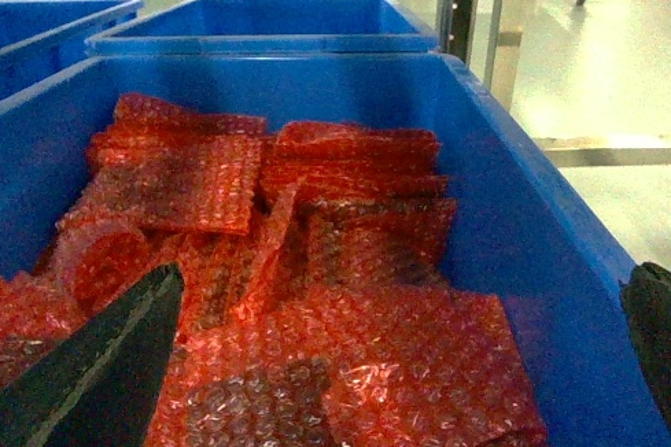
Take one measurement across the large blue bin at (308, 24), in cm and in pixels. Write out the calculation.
Physical span: about 34.8 cm
Edges: (117, 26), (424, 23)
Span in the image = sqrt((424 - 117)^2 + (26 - 23)^2) = 307 px
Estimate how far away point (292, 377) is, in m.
0.238
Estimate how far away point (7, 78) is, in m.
0.549
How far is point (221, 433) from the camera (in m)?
0.216
